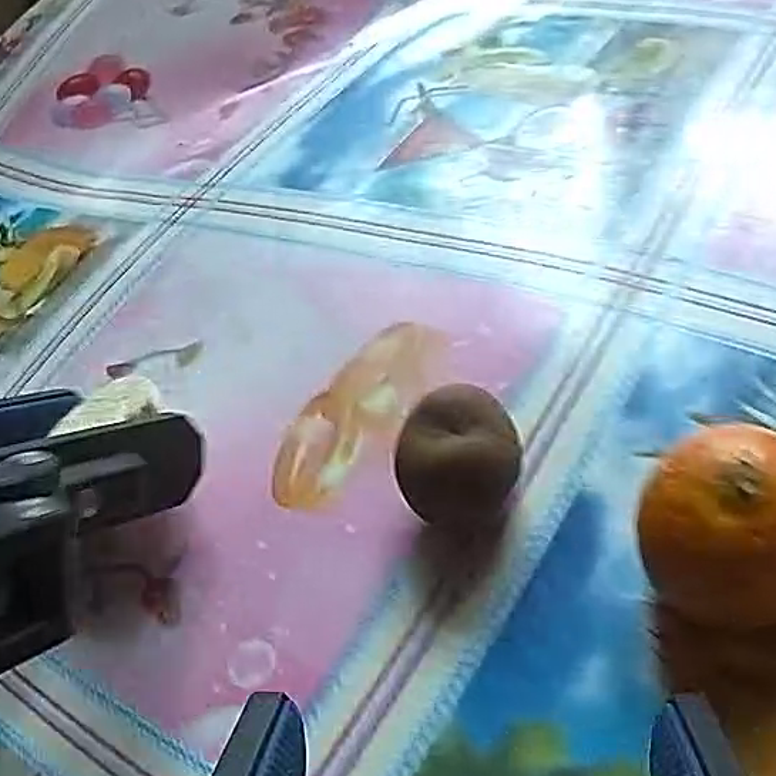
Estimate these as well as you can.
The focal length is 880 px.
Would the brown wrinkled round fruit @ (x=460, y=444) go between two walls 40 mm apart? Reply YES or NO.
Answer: YES
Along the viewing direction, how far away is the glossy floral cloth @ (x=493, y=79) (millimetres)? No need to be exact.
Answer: 264 mm
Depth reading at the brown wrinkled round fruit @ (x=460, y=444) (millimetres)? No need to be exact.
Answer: 152 mm
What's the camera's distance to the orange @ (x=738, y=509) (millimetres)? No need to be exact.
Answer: 126 mm
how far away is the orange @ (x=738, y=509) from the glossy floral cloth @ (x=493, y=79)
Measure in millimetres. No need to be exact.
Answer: 198 mm
